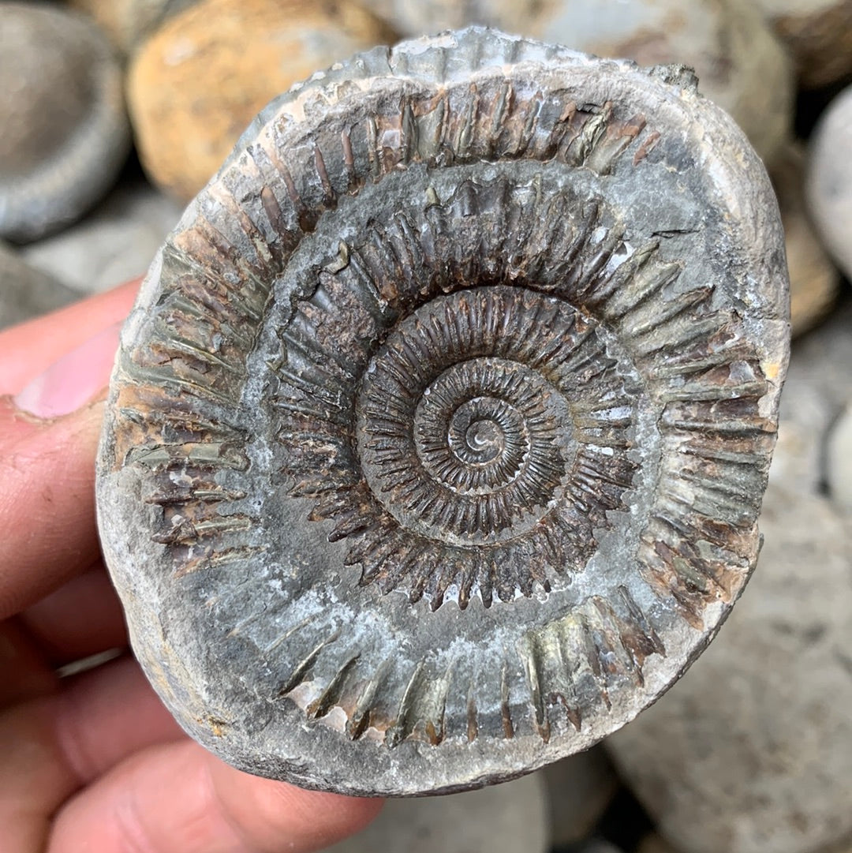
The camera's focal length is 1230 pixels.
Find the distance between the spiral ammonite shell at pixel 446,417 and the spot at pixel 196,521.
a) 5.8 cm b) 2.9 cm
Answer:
b
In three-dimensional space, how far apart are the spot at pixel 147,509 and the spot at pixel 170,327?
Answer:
1.9 cm
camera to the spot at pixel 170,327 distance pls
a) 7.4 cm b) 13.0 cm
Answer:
b
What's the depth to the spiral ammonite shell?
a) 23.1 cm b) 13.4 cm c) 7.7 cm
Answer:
b
